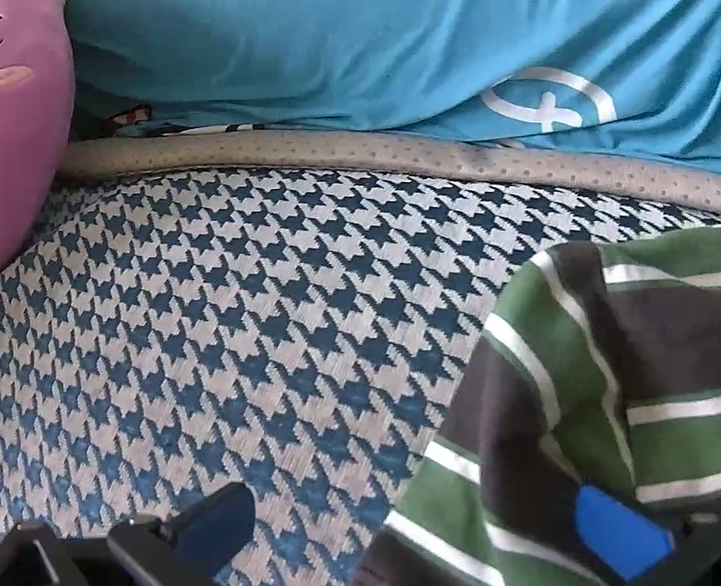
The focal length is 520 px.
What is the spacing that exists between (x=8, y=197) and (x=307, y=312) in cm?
22.8

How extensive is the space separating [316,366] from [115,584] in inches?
5.69

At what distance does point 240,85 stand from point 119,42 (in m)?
0.13

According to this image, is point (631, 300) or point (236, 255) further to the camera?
point (236, 255)

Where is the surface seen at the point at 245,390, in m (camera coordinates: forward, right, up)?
(0.217, -0.050, -0.041)

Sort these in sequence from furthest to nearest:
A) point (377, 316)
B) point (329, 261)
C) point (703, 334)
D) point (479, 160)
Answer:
point (479, 160)
point (329, 261)
point (377, 316)
point (703, 334)

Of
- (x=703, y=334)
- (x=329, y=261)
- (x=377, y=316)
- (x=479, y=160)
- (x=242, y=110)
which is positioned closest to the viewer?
(x=703, y=334)

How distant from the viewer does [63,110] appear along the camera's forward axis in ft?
1.01

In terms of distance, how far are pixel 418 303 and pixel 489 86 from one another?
141 mm

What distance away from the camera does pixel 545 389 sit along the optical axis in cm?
15.1

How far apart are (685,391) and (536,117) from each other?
0.591 ft

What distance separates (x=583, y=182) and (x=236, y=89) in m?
0.24

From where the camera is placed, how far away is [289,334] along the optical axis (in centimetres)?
23.1

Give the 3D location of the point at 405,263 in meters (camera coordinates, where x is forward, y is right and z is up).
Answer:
(0.243, 0.021, 0.014)

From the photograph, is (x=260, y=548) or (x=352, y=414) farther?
(x=352, y=414)

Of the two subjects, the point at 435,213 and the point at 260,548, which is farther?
the point at 435,213

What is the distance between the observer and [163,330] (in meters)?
0.25

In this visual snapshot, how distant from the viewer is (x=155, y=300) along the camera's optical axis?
0.26 metres

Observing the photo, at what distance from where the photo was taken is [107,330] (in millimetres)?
258

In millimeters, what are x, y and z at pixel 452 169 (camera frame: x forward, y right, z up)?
(286, 51, 71)

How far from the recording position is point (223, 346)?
23.4 cm

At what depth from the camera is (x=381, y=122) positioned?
310mm

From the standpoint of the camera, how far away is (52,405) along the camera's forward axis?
23.5 cm
